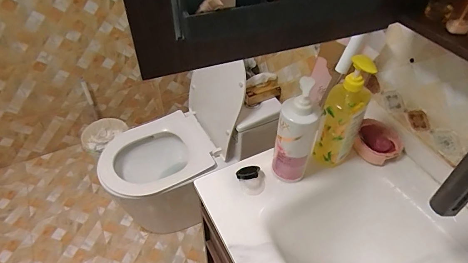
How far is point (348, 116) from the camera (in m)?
0.632
